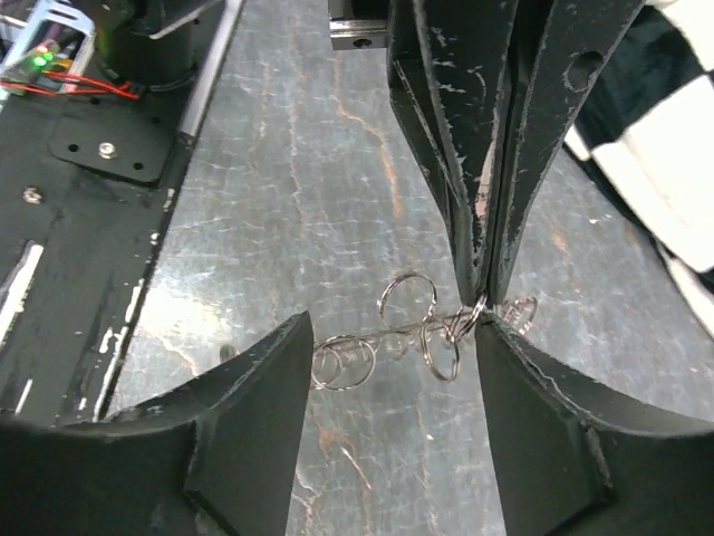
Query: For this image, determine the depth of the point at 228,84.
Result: 39.8 cm
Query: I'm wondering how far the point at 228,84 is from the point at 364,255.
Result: 17.7 cm
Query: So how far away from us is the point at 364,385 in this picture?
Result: 35.0 cm
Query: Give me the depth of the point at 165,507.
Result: 6.1 cm
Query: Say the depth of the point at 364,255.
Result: 38.4 cm
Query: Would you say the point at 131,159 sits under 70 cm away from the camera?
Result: Yep
